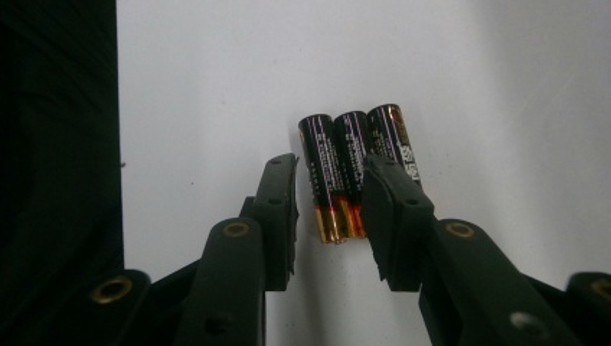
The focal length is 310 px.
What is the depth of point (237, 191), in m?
0.129
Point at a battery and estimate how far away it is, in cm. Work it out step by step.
Position in the image: (336, 229)
Opposite edges: (313, 116), (338, 242)
Size in the image = sqrt((338 - 313)^2 + (242 - 116)^2) = 128 px
Real size: about 4.9 cm
Depth = focal length * real size / size in the image = 310 * 4.9 / 128 = 11.9 cm
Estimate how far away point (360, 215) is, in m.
0.113
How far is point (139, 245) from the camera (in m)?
0.124
